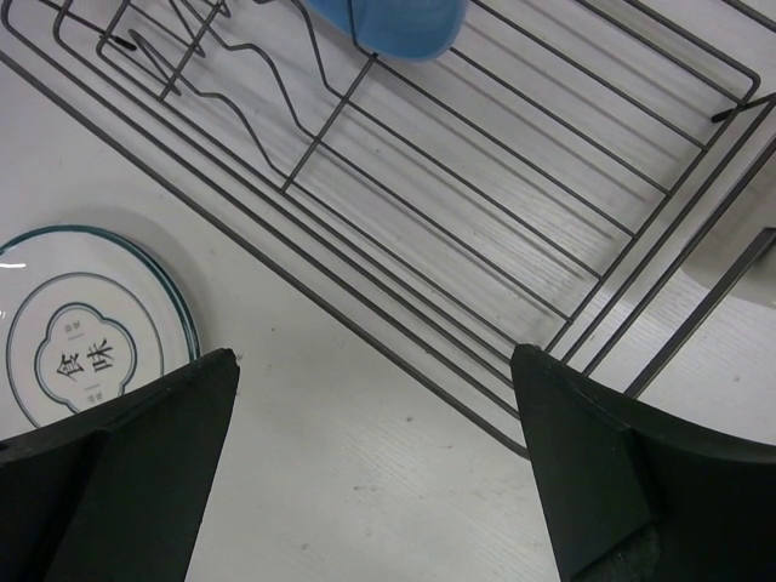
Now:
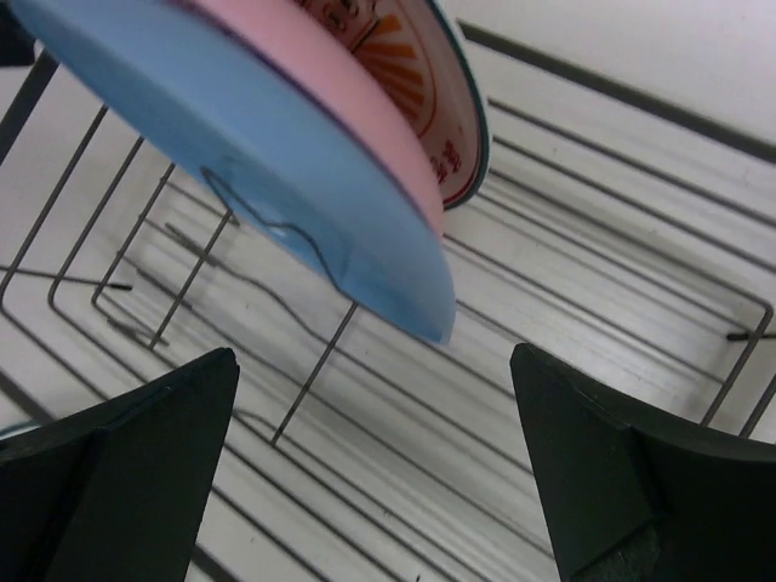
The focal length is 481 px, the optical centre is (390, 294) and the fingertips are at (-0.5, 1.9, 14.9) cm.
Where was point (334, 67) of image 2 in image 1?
out of view
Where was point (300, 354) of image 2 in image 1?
[315, 106]
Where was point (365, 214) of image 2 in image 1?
out of view
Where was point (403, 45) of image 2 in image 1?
out of view
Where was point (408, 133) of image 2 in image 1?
out of view
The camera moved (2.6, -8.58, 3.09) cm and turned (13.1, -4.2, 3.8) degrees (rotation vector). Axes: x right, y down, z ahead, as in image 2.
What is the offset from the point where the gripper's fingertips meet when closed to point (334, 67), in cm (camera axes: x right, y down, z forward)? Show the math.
Match in image 1: out of view, so can't triangulate
Depth by eye ≈ 13.8 cm
Right of the camera = (x - centre x) × depth / focal length = (334 - 390) × 13.8 / 481 = -1.6 cm
Down from the camera = (y - centre y) × depth / focal length = (67 - 294) × 13.8 / 481 = -6.5 cm
Offset = (right, down, depth) - fingertips = (-1.6, -6.5, 13.8) - (-0.5, 1.9, 14.9) = (-1.1, -8.4, -1.1) cm
Between the fingers? no
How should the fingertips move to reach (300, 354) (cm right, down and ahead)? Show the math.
Match in image 1: (315, 106)
Lens distortion: small
Corrected for the turn = (315, 106) rotated by (-13.1, 4.2, -3.8) degrees = (346, 229)
Shift in y = 229 - 354 = -125 px
Pixels from centre = 229 - 294 = -65 px
Depth = (focal length × move down - pixels from centre × move ahead) / shift = (481 × (-8.58) - (-65) × 3.09) / (-125) = (-4126.98 - (-200.85)) / (-125) = -3926.13 / (-125) = 31.4 cm
Right of the camera = (x - centre x) × depth / focal length = (300 - 390) × 31.4 / 481 = -5.9 cm
Down from the camera = (y - centre y) × depth / focal length = (354 - 294) × 31.4 / 481 = 3.9 cm
Offset = (right, down, depth) - fingertips = (-5.9, 3.9, 31.4) - (-0.5, 1.9, 14.9) = (-5.4, 2.0, 16.5) cm
Between the fingers? no
